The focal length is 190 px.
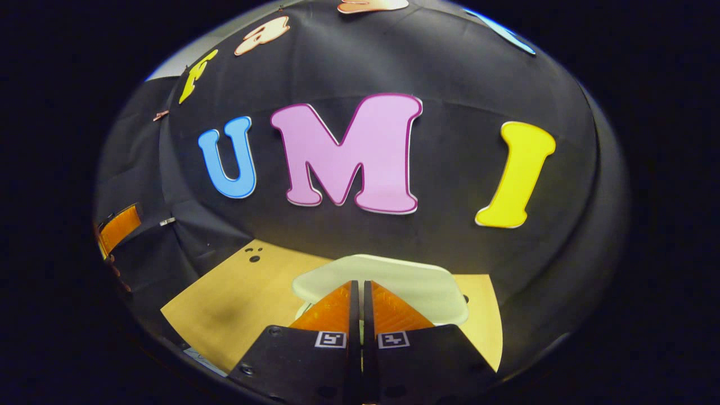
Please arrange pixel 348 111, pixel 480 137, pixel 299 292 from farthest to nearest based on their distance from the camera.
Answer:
1. pixel 348 111
2. pixel 480 137
3. pixel 299 292

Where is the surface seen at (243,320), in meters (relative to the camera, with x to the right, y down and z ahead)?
(-0.369, 0.398, 0.365)

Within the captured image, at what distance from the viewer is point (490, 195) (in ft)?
1.05

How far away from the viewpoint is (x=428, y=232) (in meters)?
0.43

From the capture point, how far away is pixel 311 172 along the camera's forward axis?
414 mm

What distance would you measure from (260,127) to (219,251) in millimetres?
813

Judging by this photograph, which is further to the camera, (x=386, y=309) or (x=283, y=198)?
(x=283, y=198)

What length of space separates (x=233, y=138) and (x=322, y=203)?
1.195 feet

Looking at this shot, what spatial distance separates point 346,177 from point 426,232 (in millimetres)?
246

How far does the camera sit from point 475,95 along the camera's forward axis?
8.65 inches

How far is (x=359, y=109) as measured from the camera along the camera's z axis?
1.002ft

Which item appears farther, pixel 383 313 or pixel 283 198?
pixel 283 198

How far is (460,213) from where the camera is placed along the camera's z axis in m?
0.37

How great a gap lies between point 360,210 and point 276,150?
11.01 inches

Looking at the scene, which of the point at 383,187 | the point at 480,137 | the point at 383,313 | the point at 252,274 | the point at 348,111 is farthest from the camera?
the point at 252,274

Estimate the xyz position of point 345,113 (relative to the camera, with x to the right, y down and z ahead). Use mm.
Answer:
(-32, -217, 318)

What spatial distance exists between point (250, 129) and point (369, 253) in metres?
0.55

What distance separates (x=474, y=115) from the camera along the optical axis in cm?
24.3

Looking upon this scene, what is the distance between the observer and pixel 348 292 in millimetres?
121

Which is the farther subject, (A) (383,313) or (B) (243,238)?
(B) (243,238)

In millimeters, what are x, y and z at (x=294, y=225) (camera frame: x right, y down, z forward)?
(-218, 65, 564)

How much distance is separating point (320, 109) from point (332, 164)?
5.62 inches

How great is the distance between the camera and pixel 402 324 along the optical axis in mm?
78
